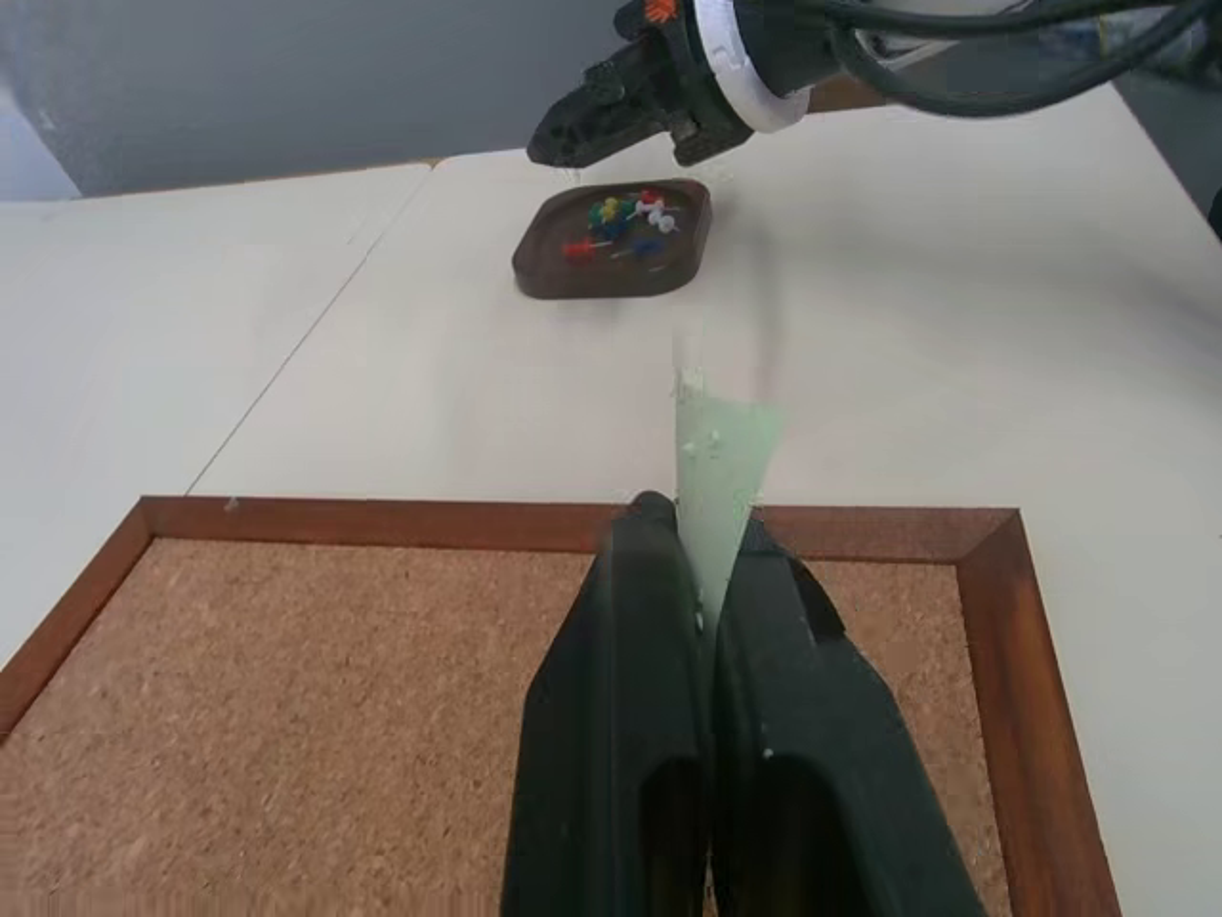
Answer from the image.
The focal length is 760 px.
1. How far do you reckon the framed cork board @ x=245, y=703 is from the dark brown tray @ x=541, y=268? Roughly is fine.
about 9 inches
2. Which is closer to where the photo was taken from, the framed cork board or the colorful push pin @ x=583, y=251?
the framed cork board
